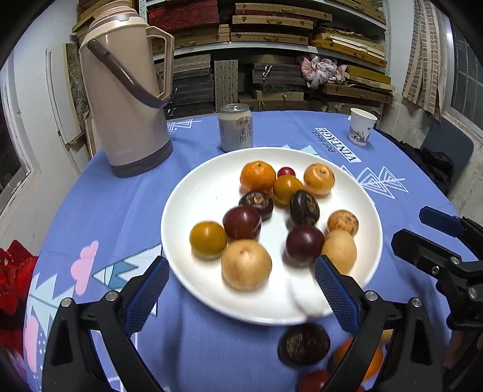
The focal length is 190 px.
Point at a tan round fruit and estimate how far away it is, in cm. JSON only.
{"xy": [245, 260], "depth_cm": 14.4}
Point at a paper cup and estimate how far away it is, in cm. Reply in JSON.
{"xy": [363, 121], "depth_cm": 34.1}
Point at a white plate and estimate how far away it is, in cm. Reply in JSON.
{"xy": [290, 297], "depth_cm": 15.2}
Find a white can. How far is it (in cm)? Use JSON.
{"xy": [235, 118], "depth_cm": 30.1}
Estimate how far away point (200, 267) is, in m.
0.174
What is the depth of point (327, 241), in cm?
15.0
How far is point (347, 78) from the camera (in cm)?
93.9
